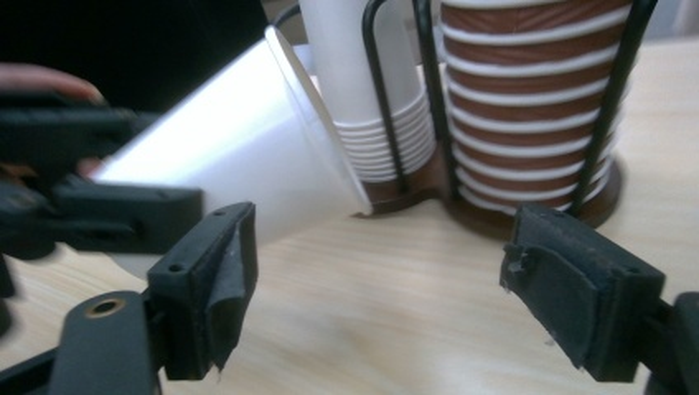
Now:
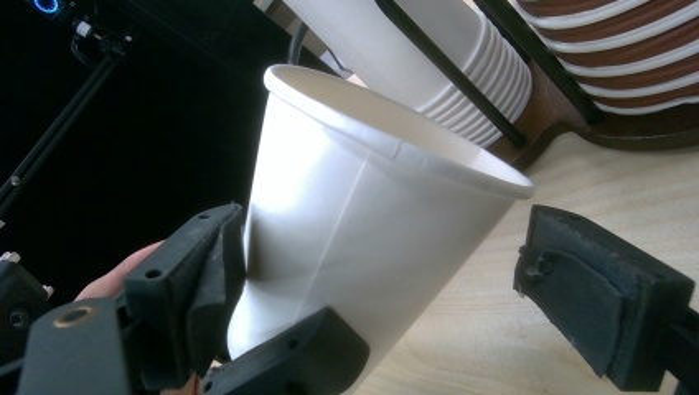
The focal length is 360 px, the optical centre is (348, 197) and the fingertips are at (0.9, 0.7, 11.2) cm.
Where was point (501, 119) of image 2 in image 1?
[399, 167]
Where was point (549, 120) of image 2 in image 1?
[429, 185]
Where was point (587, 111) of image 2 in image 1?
[453, 189]
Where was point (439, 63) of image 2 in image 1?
[380, 99]
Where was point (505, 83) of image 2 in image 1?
[415, 142]
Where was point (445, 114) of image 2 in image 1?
[361, 140]
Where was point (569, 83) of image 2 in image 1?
[452, 165]
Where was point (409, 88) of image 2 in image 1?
[348, 104]
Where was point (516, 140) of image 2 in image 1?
[401, 187]
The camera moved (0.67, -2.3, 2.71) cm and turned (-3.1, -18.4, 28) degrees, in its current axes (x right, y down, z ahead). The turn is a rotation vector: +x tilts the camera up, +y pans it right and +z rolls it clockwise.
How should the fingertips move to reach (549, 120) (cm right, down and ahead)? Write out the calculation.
Same point in image 1: (429, 185)
Lens distortion: small
Corrected for the turn = (429, 185) rotated by (3.1, 18.4, -28) degrees = (537, 91)
Disparity in y = 91 - 120 = -29 px
Pixels from centre = 91 - 197 = -106 px
Depth = (focal length * move down - pixels from centre * move ahead) / disparity = (360 * (-2.3) - (-106) * 2.71) / (-29) = (-828 - (-287.26)) / (-29) = -540.74 / (-29) = 18.6 cm
Right of the camera = (x - centre x) * depth / focal length = (549 - 348) * 18.6 / 360 = 10.4 cm
Down from the camera = (y - centre y) * depth / focal length = (120 - 197) * 18.6 / 360 = -4.0 cm
Offset = (right, down, depth) - fingertips = (10.4, -4.0, 18.6) - (0.9, 0.7, 11.2) = (9.5, -4.7, 7.4) cm
Between the fingers? no
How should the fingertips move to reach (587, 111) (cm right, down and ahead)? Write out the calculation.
Same point in image 1: (453, 189)
Lens distortion: small
Corrected for the turn = (453, 189) rotated by (3.1, 18.4, -28) degrees = (568, 80)
Disparity in y = 80 - 111 = -31 px
Pixels from centre = 80 - 197 = -117 px
Depth = (focal length * move down - pixels from centre * move ahead) / disparity = (360 * (-2.3) - (-117) * 2.71) / (-31) = (-828 - (-317.07)) / (-31) = -510.93 / (-31) = 16.5 cm
Right of the camera: about 11.1 cm
Down from the camera: about -4.0 cm
Offset = (right, down, depth) - fingertips = (11.1, -4.0, 16.5) - (0.9, 0.7, 11.2) = (10.2, -4.7, 5.3) cm
Between the fingers? no
